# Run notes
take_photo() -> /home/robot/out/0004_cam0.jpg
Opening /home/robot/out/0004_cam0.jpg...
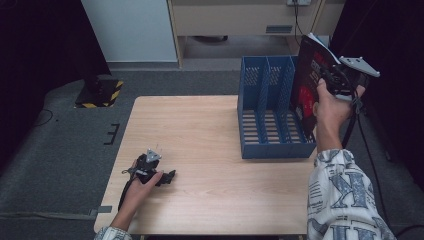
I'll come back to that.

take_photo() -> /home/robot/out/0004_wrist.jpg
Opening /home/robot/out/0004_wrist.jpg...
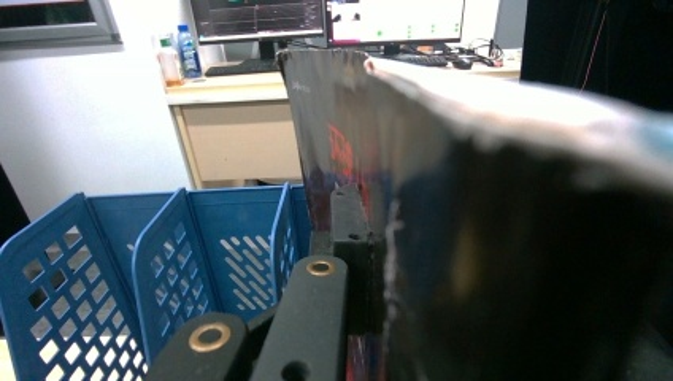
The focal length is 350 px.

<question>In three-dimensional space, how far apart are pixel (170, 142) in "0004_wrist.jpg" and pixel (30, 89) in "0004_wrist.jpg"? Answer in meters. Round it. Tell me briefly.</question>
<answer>0.5 m</answer>
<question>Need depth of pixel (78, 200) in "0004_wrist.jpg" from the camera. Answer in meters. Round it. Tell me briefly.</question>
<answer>Maybe 0.3 m.</answer>
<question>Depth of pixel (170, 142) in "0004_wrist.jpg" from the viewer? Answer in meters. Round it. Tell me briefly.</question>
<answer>Maybe 1.4 m.</answer>
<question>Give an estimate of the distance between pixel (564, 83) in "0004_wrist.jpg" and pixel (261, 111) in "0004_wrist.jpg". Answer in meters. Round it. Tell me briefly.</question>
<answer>Around 1.0 m, point to point.</answer>
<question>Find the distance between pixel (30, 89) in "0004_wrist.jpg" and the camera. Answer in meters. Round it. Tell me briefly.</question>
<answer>Maybe 1.3 m.</answer>
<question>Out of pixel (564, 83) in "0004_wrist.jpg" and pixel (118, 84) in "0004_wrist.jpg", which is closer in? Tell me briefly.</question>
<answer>Pixel (564, 83) in "0004_wrist.jpg" is closer to the camera.</answer>
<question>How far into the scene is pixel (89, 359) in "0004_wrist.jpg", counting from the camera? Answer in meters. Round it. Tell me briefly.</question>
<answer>0.3 m from the camera.</answer>
